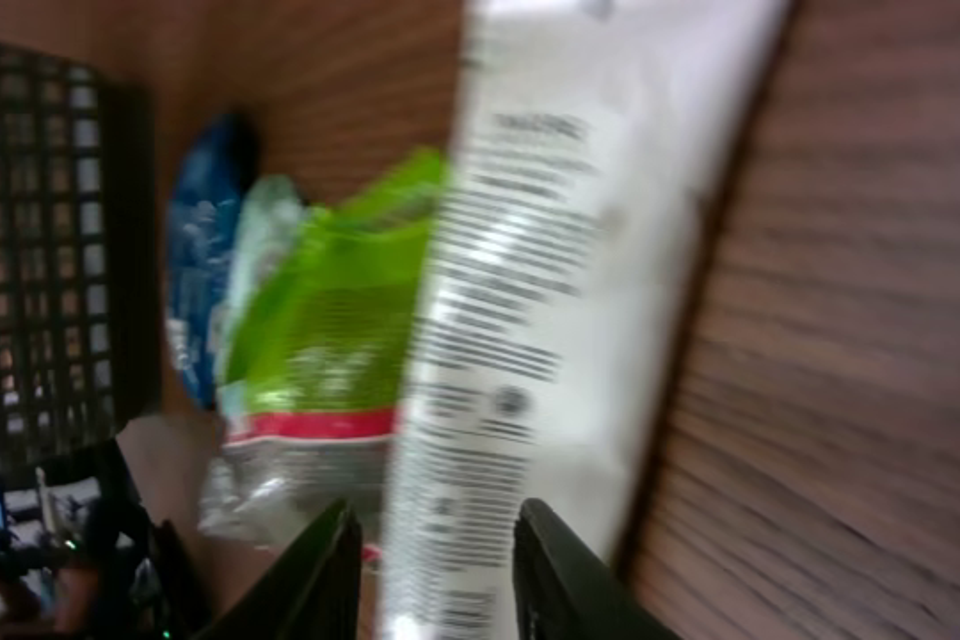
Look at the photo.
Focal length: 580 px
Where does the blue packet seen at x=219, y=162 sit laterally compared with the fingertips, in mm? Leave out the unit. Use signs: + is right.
-117
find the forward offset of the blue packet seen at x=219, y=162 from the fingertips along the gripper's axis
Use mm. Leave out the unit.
245
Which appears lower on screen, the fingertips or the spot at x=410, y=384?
The fingertips.
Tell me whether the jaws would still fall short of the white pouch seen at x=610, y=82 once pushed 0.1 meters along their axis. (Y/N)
N.
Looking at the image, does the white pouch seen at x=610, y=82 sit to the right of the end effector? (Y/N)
Y.
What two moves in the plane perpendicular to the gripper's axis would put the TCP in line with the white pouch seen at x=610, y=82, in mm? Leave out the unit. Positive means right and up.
[38, 66]
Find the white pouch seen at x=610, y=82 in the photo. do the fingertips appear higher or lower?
Lower.
